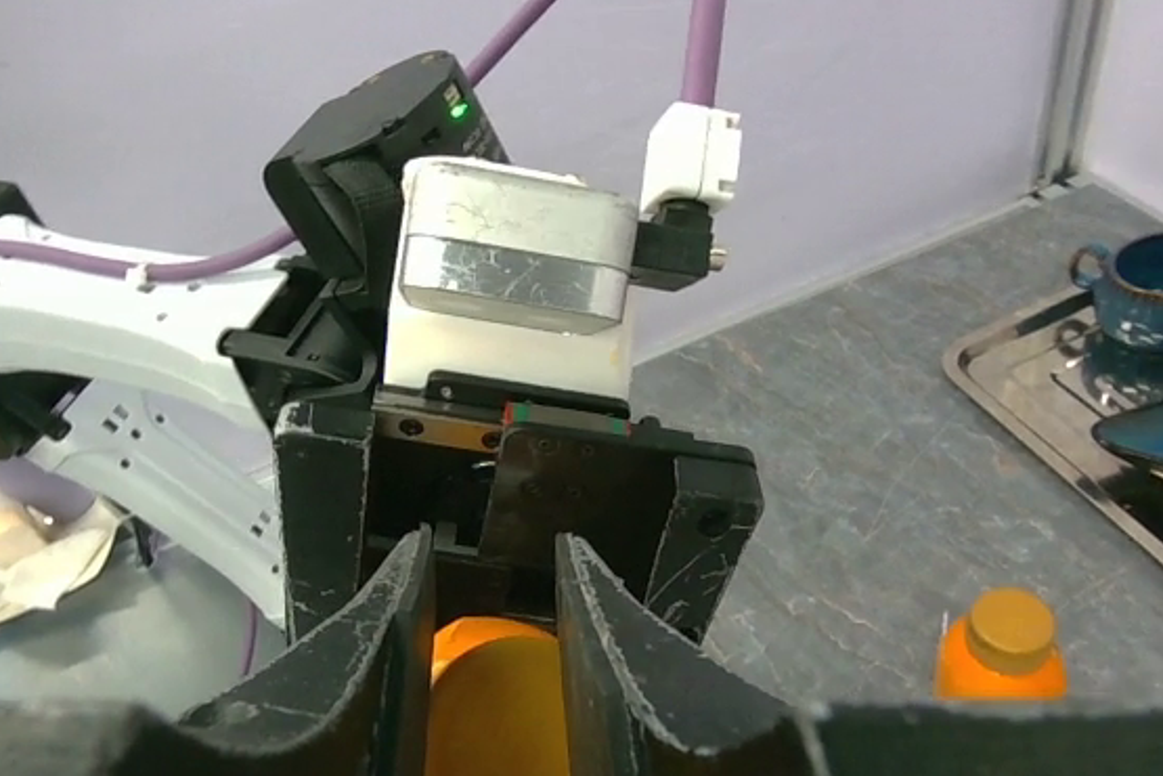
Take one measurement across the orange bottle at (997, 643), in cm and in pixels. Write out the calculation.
True size ≈ 6.0 cm
Edges: (941, 643), (1055, 643)
Size in the image = 1055 - 941 = 114 px
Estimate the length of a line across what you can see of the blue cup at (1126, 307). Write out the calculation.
True size ≈ 7.7 cm
Edges: (1126, 246), (1126, 345)
Size in the image = 345 - 246 = 99 px
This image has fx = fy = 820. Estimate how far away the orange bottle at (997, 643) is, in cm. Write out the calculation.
Depth = focal length × true size / size in the image = 820 × 6.0 / 114 = 43.2 cm
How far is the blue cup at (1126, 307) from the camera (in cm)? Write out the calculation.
Depth = focal length × true size / size in the image = 820 × 7.7 / 99 = 63.8 cm
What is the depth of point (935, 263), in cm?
77.8
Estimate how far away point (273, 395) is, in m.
0.31
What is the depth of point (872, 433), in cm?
67.0
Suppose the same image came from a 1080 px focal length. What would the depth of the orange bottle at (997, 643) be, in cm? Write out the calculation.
Depth = focal length × true size / size in the image = 1080 × 6.0 / 114 = 56.8 cm
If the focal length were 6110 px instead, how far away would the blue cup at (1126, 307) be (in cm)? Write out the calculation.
Depth = focal length × true size / size in the image = 6110 × 7.7 / 99 = 475.2 cm
